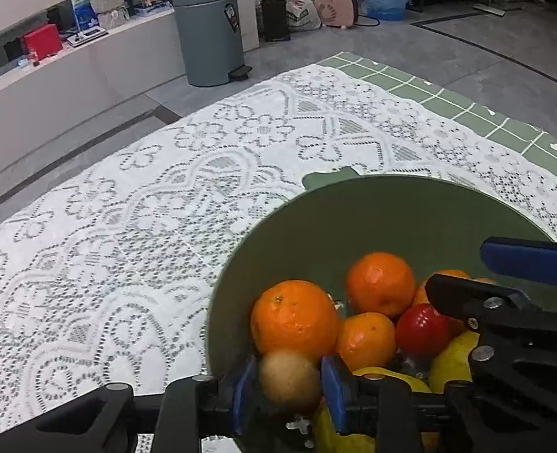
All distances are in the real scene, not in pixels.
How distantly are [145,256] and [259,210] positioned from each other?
10.4cm

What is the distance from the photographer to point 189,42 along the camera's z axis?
142.2 cm

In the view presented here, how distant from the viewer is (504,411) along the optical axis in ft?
0.253

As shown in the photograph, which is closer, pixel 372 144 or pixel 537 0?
pixel 372 144

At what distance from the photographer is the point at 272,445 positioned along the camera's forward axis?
153mm

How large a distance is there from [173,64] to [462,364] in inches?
66.83

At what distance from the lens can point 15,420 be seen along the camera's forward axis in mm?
212

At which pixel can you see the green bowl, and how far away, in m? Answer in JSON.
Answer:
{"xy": [392, 211], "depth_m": 0.240}

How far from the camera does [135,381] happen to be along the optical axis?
234mm

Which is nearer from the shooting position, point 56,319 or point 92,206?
point 56,319

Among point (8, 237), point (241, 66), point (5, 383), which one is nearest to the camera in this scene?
point (5, 383)

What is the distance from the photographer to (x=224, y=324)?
17.8 centimetres

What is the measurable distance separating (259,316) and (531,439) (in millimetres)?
149

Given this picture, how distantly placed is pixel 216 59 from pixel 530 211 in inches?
55.29

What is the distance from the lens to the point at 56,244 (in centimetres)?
33.5

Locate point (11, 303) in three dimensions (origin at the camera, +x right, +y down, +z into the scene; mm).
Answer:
(-240, 62, 288)

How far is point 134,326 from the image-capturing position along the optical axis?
10.42 inches

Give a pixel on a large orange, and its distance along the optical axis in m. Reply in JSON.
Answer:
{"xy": [294, 319], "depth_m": 0.188}

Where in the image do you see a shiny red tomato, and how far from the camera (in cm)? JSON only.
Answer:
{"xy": [423, 330], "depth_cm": 19.0}

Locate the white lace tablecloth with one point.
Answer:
(76,243)

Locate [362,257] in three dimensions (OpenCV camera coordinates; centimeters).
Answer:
(5.5, 2.0, 25.4)
